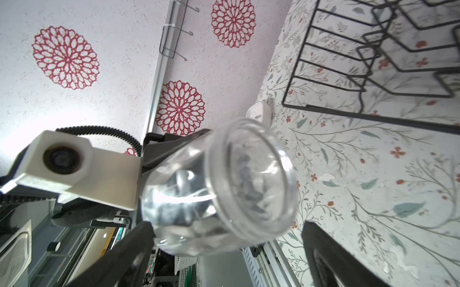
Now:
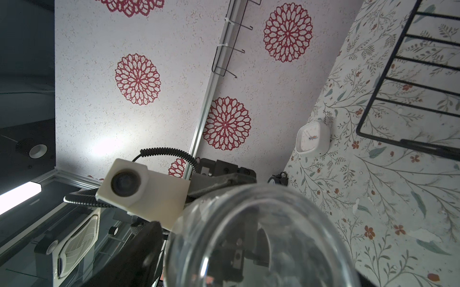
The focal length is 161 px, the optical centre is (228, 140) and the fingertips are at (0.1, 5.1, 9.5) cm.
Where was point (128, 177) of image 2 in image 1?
[65, 153]
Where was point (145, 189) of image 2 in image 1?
[90, 164]
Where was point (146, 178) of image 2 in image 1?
[91, 153]
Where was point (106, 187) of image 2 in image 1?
[37, 163]
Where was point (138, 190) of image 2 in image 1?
[82, 167]
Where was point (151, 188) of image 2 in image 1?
[97, 165]
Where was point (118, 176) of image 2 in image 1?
[51, 151]
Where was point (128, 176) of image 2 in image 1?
[66, 152]
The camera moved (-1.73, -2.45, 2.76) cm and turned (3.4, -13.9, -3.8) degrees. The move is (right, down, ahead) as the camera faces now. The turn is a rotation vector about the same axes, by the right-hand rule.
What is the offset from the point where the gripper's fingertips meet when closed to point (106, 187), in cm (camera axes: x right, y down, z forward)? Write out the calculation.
In image 1: (37, 163)
Lens distortion: small, but non-square pixels can throw off triangulation
Estimated depth ≈ 11.7 cm
Right of the camera ≈ -8.9 cm
Down from the camera ≈ 3.2 cm
Offset = (right, down, depth) - fingertips = (-8.9, 3.2, 11.7) - (0.1, 5.1, 9.5) = (-9.0, -1.9, 2.2) cm
Between the fingers? no
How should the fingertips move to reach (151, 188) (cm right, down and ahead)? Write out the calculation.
In image 1: (97, 165)
Lens distortion: small, but non-square pixels can throw off triangulation
Estimated depth ≈ 13.9 cm
Right of the camera ≈ -6.6 cm
Down from the camera ≈ 3.9 cm
Offset = (right, down, depth) - fingertips = (-6.6, 3.9, 13.9) - (0.1, 5.1, 9.5) = (-6.7, -1.2, 4.4) cm
Between the fingers? no
